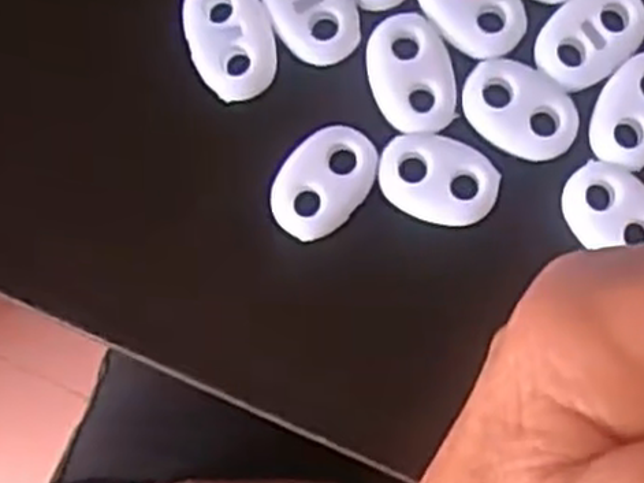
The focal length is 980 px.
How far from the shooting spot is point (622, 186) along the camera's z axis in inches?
7.10

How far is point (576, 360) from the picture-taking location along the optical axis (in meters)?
0.12

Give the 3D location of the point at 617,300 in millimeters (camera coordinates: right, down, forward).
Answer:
(37, 7, 120)

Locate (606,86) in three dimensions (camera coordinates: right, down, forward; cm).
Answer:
(5.4, -2.9, 18.4)

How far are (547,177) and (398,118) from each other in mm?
30

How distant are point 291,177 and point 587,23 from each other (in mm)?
62

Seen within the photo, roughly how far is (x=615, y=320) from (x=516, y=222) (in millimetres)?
68

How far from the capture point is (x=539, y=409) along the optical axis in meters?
0.12

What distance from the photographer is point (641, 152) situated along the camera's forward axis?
18.2 cm

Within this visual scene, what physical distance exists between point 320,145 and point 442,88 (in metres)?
0.03

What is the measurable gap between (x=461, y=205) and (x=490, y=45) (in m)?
0.03

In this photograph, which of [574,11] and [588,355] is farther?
[574,11]

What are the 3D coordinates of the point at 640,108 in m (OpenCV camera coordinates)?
(0.060, -0.025, 0.182)

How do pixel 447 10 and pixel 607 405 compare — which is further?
pixel 447 10

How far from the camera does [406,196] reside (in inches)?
7.29

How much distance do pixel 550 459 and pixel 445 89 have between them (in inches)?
3.61

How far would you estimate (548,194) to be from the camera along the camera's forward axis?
184 millimetres

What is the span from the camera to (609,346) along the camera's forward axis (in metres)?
0.12

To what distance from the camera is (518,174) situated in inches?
7.28

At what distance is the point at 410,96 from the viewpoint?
0.616 feet

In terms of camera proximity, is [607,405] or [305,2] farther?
[305,2]
